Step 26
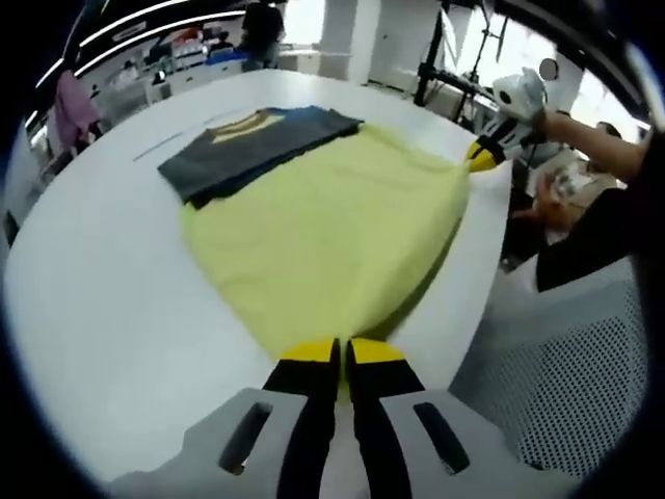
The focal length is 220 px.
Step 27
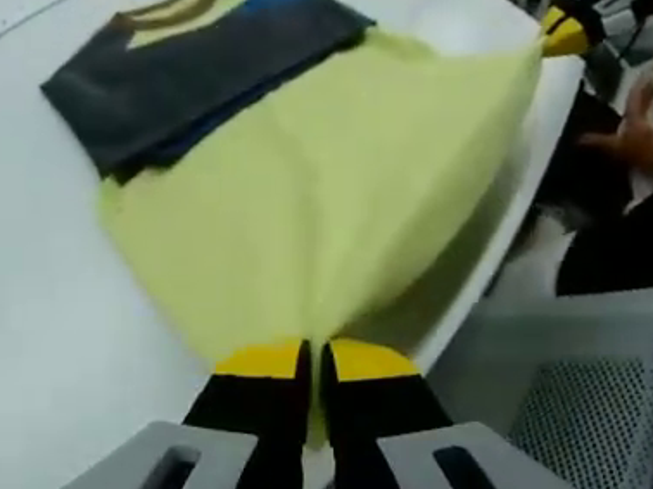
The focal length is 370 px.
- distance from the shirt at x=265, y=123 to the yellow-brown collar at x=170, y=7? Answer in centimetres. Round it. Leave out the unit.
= 20
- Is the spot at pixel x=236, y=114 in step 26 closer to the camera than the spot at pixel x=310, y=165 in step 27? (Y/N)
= N
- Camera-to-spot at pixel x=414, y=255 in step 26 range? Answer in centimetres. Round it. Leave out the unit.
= 19
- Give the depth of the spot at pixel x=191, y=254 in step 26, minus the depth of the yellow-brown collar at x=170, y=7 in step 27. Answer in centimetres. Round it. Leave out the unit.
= -15
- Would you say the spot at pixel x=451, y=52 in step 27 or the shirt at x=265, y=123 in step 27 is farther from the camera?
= spot at pixel x=451, y=52 in step 27
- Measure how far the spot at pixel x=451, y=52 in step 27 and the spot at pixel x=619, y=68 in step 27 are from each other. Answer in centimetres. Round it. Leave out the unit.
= 136
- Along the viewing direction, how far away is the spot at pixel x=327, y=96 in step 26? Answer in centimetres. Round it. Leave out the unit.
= 50
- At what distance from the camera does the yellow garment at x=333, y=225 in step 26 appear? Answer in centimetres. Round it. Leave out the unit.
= 21
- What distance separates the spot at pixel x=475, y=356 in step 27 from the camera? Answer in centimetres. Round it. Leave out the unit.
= 24
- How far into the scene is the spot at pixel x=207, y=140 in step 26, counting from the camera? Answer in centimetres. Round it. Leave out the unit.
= 29
